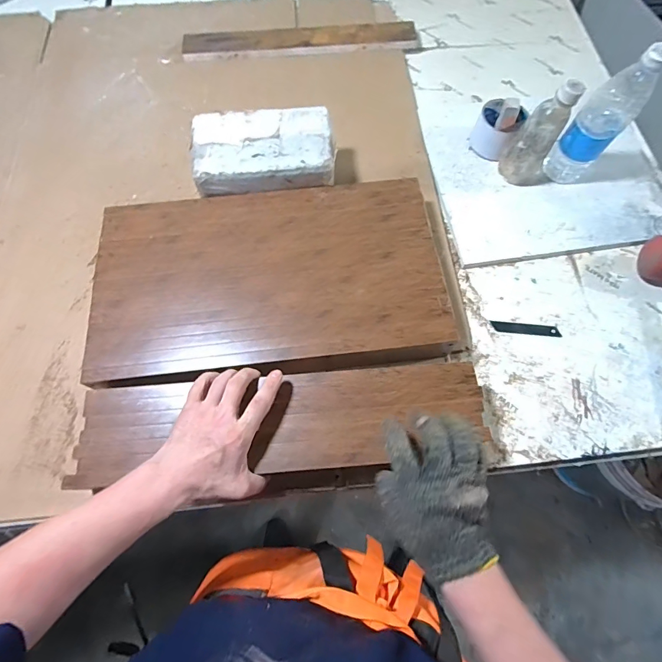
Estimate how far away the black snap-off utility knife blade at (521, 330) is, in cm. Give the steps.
Endpoints: (491, 326), (559, 332)
Physical size: about 10.0 cm
Size in the image = sqrt((559 - 491)^2 + (332 - 326)^2) = 68 px
Focal length: about 400 px
Depth = focal length * physical size / size in the image = 400 * 10.0 / 68 = 58.8 cm
